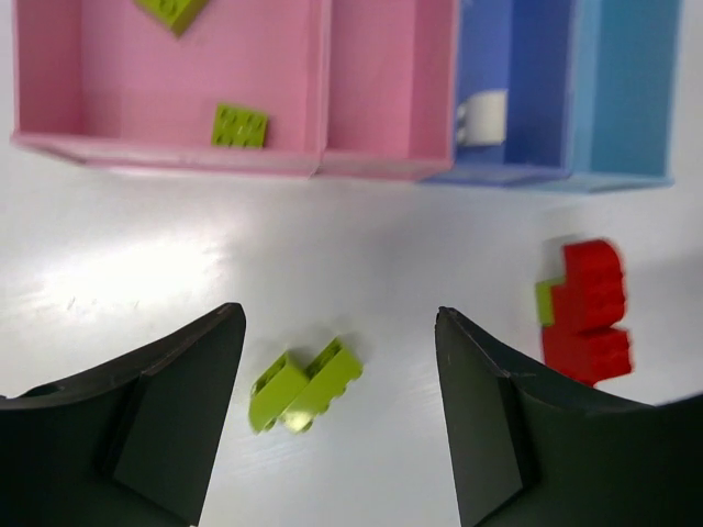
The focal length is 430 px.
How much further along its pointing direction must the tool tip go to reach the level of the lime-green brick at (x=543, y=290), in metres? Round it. Around 0.12 m
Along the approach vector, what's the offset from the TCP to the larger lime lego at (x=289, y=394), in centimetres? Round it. Around 3 cm
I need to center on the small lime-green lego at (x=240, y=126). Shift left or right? Left
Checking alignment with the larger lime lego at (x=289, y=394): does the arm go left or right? Left
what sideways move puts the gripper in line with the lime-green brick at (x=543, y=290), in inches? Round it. 6 in to the right
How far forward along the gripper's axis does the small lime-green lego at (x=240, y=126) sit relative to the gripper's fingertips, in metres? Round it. Around 0.16 m
